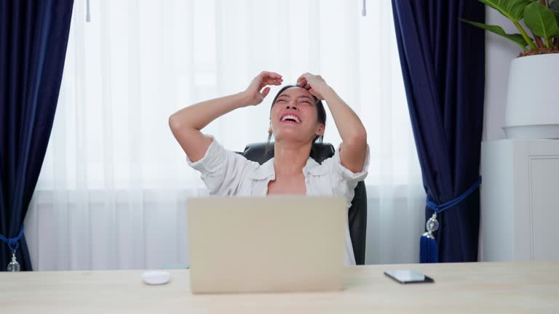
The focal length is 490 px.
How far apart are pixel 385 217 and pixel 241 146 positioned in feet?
2.70

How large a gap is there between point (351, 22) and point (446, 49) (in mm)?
512

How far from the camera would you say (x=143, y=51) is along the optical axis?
2432 millimetres

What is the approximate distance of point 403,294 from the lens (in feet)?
2.93

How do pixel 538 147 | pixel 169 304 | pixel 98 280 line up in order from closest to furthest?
pixel 169 304, pixel 98 280, pixel 538 147

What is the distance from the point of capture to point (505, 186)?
2250 millimetres

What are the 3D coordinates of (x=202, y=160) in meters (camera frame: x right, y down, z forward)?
(-0.29, 0.01, 1.86)

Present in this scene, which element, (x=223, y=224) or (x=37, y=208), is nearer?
(x=223, y=224)

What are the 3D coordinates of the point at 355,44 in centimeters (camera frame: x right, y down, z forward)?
(39, -57, 247)

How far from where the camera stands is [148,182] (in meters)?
2.43

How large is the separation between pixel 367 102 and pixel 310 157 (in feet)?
2.01

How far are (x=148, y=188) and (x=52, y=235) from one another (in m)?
0.54

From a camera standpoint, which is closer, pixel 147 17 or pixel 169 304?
pixel 169 304

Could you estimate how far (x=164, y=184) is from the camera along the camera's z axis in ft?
7.88

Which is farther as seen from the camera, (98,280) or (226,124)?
(226,124)

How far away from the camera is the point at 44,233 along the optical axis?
2.43 meters

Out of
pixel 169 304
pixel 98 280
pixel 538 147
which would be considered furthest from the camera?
pixel 538 147

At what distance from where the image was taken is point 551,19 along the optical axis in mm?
2102

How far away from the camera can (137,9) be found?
2406 mm

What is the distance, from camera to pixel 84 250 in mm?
2430

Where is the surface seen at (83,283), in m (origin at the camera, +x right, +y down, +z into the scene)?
(-0.40, 0.26, 0.98)

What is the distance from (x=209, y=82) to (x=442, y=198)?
1.32 meters

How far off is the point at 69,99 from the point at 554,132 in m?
2.31
